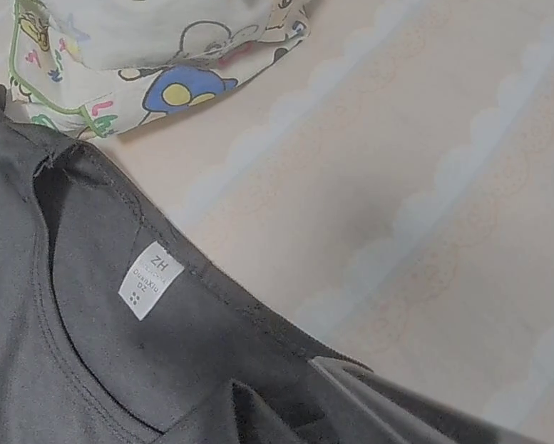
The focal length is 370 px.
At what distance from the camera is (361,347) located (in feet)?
0.486

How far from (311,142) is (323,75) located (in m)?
0.041

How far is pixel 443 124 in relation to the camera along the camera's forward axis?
176mm

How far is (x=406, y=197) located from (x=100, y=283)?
14.3 cm

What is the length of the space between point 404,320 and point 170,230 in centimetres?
10.5

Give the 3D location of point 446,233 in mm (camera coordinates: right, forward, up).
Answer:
(71, 160, -5)

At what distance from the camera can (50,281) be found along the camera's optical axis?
160 millimetres

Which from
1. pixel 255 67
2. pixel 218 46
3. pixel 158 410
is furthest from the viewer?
pixel 255 67

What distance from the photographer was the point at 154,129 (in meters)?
0.190

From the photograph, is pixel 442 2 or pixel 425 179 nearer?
pixel 425 179

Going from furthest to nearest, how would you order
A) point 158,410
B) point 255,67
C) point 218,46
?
point 255,67 → point 218,46 → point 158,410

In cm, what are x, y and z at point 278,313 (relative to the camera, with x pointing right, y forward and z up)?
(0.2, 15.5, -3.7)

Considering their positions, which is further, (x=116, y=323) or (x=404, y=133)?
(x=404, y=133)

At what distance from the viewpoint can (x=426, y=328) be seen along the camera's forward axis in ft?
0.485

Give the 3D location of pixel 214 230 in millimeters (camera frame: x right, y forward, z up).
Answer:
(-28, 169, -4)

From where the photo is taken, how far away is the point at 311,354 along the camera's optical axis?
0.148 m

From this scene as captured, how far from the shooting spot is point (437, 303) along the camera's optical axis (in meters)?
0.151

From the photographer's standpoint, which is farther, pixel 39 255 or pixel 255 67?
pixel 255 67

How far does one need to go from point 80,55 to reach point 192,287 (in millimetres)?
121

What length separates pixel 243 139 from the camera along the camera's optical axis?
18.3 centimetres

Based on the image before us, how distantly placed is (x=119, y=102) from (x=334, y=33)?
12.6cm

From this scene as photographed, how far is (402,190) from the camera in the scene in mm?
168

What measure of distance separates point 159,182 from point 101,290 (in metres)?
0.061
